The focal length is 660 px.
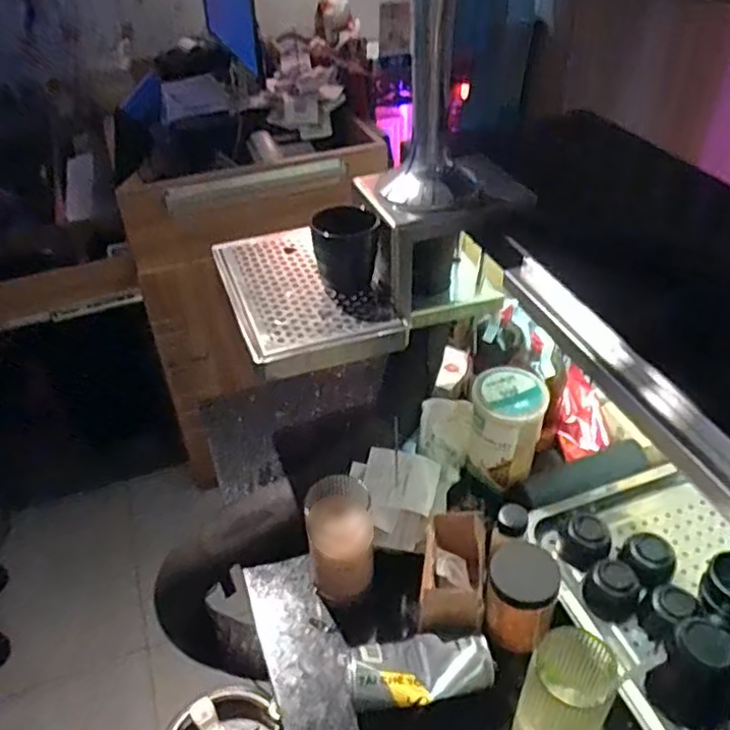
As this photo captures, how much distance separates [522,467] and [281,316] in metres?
0.341

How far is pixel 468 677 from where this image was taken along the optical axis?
0.620 m

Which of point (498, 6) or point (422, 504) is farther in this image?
point (498, 6)

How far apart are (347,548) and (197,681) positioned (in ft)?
3.040

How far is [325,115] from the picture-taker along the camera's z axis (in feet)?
4.798

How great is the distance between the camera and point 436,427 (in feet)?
2.699

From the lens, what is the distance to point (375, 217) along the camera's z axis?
68.4 cm

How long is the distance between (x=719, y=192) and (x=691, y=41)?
190.2 cm

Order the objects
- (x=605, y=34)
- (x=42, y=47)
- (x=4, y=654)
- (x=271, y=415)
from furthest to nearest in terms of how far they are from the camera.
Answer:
(x=605, y=34) → (x=42, y=47) → (x=4, y=654) → (x=271, y=415)

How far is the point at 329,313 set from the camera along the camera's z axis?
0.710 metres

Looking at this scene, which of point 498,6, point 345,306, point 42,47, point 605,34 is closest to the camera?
point 345,306

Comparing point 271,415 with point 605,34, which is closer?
point 271,415

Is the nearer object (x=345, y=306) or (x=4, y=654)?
(x=345, y=306)

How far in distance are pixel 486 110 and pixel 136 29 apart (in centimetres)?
122.7

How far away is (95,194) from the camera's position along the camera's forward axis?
1.743 meters

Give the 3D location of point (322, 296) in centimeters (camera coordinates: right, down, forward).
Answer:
(-4.7, -7.7, 73.5)

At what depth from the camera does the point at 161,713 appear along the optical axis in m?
1.340

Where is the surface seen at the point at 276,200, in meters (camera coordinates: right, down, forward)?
(-0.156, -0.289, 1.154)

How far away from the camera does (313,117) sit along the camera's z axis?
4.762 ft

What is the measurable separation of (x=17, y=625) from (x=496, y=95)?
87.36 inches

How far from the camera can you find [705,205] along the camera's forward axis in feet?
2.264

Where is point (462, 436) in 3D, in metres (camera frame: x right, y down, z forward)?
(0.123, 0.091, 0.830)

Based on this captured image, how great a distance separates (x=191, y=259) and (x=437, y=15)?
2.937 ft
